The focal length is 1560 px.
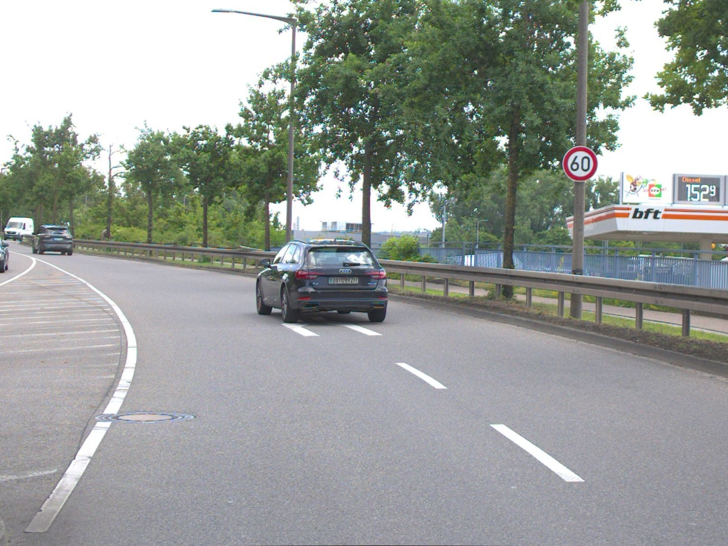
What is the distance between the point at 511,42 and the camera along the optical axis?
30.8m

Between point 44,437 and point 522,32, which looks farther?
point 522,32

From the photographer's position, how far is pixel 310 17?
145 feet

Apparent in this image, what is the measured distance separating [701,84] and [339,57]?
2352 cm

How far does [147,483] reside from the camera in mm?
10333

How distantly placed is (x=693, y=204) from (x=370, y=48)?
1369 centimetres

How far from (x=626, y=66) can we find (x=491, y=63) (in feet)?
8.80

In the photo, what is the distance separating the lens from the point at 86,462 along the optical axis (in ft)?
37.2

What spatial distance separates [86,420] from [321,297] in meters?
11.9

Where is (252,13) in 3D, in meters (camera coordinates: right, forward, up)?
(-3.62, 50.65, 8.38)

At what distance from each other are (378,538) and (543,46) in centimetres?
2274

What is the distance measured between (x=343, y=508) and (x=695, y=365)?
388 inches

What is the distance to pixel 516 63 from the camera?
3187 cm

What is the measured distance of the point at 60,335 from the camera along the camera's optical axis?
960 inches

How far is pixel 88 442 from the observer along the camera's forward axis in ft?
41.0

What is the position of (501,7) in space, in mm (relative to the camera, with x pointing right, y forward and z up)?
(2683, 30389, 5154)

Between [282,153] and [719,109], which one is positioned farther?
[282,153]

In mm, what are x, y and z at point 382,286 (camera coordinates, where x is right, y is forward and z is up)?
(304, 25657, -223)

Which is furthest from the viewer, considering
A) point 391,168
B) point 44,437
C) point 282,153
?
point 282,153

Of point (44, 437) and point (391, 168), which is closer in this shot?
point (44, 437)

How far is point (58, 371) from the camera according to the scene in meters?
18.3

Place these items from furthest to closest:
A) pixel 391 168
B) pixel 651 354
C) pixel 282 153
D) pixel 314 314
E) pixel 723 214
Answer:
pixel 282 153 → pixel 723 214 → pixel 391 168 → pixel 314 314 → pixel 651 354

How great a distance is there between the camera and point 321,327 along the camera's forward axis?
85.3 feet
